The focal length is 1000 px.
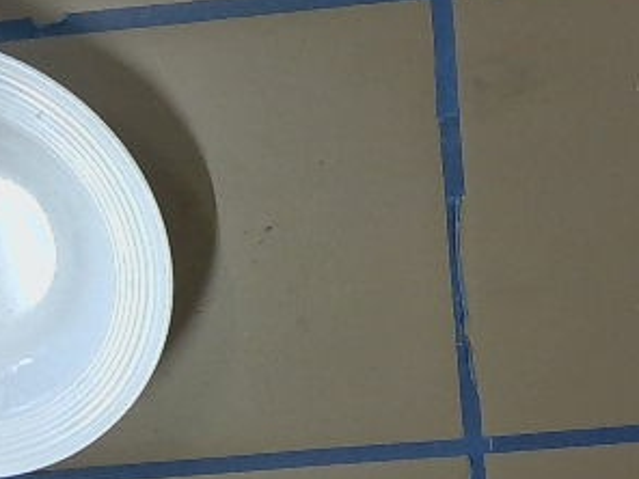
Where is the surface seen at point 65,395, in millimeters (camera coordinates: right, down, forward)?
(-124, 77, 507)

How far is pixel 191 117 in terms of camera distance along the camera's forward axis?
48.1 centimetres

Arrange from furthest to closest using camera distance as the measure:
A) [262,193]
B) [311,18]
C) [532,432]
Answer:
[532,432]
[262,193]
[311,18]

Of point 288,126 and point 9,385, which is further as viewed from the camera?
point 9,385

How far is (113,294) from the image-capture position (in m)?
0.488

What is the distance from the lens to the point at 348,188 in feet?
1.596

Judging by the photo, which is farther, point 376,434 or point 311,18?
point 376,434

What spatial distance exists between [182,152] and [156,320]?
0.081m

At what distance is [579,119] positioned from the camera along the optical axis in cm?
46.6

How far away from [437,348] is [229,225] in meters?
0.122

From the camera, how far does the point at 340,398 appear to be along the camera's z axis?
52.4 cm

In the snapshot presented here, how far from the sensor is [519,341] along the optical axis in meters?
0.506

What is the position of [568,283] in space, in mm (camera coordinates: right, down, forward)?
(123, 22, 493)

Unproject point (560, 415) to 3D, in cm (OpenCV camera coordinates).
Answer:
(12.4, 9.0, 51.8)

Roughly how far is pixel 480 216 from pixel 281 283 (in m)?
0.104

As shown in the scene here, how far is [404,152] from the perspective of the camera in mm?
478

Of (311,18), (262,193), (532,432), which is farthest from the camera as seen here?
(532,432)

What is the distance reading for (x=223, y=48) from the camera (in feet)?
1.537

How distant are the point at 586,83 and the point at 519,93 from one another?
3.1 centimetres

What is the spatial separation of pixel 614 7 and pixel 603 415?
20.8 cm

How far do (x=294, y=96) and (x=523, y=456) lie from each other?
223 mm

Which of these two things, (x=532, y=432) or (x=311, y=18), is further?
(x=532, y=432)

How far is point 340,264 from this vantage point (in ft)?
1.640
